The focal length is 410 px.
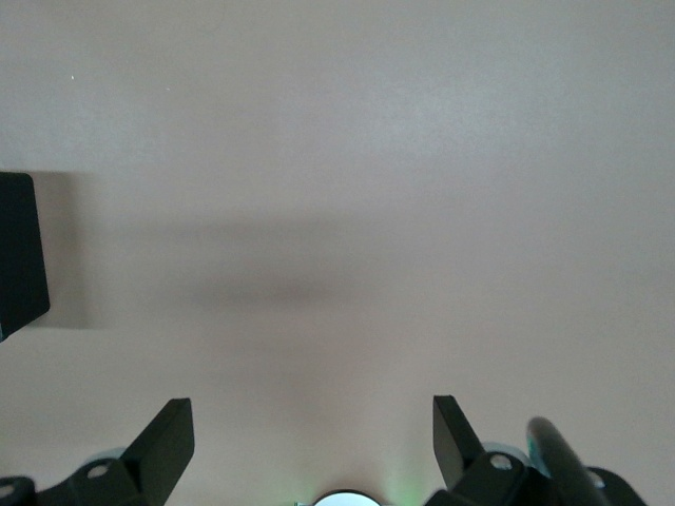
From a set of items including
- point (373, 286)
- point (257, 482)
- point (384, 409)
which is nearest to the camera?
point (373, 286)

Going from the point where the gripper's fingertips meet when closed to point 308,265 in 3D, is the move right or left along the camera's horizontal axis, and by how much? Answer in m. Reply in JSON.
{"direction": "left", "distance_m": 0.037}

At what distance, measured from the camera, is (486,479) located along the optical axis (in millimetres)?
98

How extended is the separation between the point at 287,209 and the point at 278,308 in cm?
15.4

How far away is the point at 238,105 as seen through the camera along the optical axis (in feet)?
1.858

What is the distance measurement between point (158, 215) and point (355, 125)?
1.050 ft

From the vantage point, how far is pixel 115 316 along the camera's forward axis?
2.141 feet

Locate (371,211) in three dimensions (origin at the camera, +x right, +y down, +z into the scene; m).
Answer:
(0.045, -0.062, 0.588)

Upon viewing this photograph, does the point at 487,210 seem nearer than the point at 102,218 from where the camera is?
Yes

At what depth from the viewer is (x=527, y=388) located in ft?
2.087

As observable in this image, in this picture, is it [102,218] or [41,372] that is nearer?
[102,218]

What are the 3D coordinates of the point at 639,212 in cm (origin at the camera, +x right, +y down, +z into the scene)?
(41.9, -5.9, 56.5)

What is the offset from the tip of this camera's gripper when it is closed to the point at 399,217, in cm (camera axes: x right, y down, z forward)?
(9.6, -11.3, 42.4)

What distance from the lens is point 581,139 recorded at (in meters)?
0.548

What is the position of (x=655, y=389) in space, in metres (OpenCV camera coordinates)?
(0.486, 0.208, 0.623)

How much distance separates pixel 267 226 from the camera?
0.602m

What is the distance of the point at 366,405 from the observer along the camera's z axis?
2.167 feet

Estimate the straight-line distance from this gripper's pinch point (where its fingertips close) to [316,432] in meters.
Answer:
0.568

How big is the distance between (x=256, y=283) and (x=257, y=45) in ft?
1.097

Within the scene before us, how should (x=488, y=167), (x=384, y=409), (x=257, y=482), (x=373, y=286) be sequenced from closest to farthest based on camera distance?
(x=488, y=167) < (x=373, y=286) < (x=384, y=409) < (x=257, y=482)

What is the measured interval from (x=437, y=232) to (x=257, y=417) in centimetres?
42.2

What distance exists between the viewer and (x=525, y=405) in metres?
0.643

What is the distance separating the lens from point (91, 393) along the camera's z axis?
68.8 centimetres

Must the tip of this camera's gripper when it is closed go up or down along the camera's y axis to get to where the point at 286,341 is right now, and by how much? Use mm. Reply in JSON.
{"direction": "down", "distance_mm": 76}

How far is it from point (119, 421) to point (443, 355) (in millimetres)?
560

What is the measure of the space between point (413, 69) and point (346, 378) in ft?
1.535

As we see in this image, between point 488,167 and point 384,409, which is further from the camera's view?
point 384,409
